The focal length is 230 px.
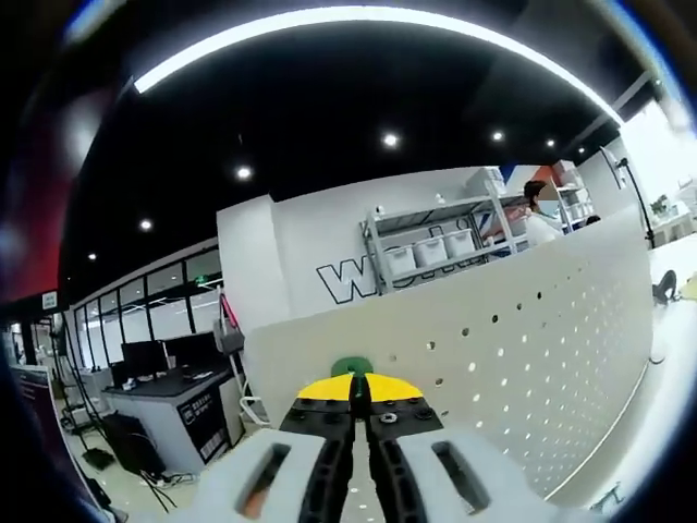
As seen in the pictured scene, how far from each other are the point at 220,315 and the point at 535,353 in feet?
8.146

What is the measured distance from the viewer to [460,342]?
0.434 ft

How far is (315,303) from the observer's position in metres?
2.533

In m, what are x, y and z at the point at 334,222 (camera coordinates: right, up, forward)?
(-0.236, 0.523, 2.706)

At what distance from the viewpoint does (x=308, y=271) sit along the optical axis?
259.5cm

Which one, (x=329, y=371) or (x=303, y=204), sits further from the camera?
(x=303, y=204)

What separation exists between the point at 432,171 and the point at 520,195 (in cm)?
126.5

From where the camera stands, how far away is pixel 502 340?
0.133 meters

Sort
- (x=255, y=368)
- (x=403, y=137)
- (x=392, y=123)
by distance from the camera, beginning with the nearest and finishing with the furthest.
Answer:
(x=255, y=368) < (x=392, y=123) < (x=403, y=137)

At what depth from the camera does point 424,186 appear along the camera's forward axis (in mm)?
2831

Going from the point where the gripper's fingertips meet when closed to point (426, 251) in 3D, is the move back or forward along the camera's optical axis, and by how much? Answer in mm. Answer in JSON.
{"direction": "forward", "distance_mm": 1962}

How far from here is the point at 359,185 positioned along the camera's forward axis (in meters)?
2.805

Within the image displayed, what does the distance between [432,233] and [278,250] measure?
1.844m

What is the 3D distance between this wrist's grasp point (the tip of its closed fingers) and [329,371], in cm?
1.8

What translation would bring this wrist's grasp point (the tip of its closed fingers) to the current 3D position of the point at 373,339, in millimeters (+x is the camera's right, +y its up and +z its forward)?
(13, 7, 7)

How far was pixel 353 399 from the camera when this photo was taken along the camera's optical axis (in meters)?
0.091

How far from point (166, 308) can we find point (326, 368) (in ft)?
13.686

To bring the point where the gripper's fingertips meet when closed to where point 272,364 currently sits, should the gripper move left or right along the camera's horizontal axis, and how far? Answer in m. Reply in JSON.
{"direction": "left", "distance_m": 0.048}

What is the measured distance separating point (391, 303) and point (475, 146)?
12.347ft

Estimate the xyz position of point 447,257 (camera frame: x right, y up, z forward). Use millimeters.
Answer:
(888, 87, 2090)

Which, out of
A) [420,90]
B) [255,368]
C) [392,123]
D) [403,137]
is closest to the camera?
[255,368]

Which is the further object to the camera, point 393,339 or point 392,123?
point 392,123

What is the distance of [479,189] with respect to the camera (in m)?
2.481

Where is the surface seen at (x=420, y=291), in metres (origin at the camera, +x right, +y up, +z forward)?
(0.041, -0.015, 0.137)

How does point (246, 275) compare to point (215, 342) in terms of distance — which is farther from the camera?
point (215, 342)

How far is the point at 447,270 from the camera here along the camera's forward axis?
265.6 centimetres

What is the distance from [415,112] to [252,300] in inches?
111.58
